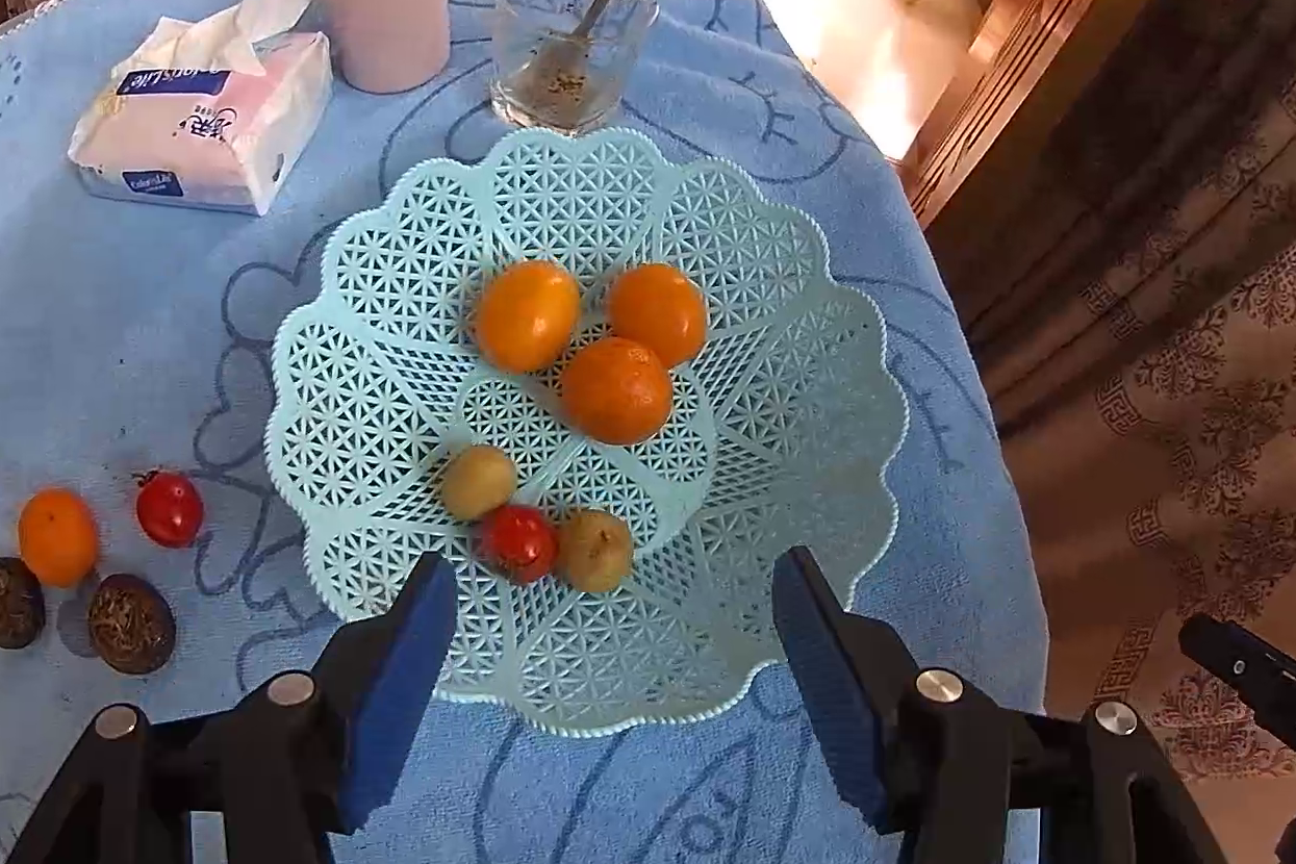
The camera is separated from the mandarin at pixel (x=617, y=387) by 22.2 centimeters.
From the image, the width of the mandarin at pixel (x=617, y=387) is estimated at 4.0 centimeters.
